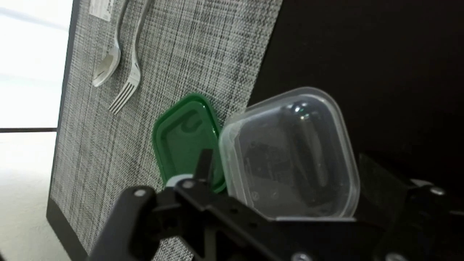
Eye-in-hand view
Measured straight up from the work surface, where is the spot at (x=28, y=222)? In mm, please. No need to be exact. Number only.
24
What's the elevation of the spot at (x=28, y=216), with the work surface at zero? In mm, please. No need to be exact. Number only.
21
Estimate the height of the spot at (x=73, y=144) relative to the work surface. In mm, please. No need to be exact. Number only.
0
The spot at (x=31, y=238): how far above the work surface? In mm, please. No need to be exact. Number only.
31
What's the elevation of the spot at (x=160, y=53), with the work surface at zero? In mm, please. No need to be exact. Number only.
0
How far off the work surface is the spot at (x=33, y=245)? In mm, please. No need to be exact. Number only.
33
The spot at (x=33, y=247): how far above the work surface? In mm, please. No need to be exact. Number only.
34
